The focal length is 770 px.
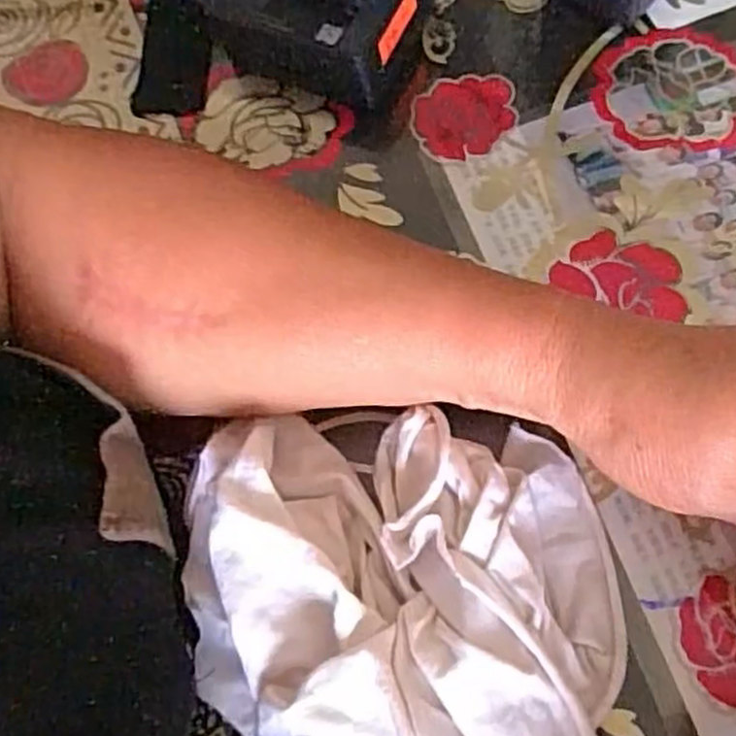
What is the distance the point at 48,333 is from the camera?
0.26 meters

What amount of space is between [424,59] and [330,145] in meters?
0.06

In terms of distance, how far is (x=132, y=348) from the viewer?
0.867 ft

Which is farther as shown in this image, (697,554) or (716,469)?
(697,554)

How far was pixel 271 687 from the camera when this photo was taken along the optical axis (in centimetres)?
24.0

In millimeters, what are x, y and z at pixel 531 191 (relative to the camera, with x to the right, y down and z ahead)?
(72, -76, 325)

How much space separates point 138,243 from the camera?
0.26 meters

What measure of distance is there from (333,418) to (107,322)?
0.09 meters

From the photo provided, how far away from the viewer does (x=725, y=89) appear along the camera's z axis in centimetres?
32.6

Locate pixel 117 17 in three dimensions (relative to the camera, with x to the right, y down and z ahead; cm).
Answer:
(-11.5, -16.8, 40.4)

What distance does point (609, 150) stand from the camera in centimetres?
32.7

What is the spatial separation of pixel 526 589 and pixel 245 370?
11.7 cm

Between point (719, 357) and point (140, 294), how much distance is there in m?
0.18

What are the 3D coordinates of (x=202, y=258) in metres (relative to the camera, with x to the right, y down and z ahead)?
(-0.050, -0.034, 0.259)

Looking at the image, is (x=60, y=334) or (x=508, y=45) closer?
(x=60, y=334)

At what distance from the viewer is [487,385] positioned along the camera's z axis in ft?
0.79

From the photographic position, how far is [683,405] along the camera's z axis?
203 mm

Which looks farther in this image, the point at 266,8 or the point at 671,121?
the point at 266,8

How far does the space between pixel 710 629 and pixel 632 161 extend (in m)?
0.20

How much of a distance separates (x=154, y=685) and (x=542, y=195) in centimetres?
23.8

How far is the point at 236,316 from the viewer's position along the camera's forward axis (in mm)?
257

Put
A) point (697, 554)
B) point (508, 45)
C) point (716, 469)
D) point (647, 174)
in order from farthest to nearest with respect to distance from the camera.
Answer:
point (508, 45) > point (647, 174) > point (697, 554) > point (716, 469)

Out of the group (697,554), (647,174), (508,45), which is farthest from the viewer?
(508,45)
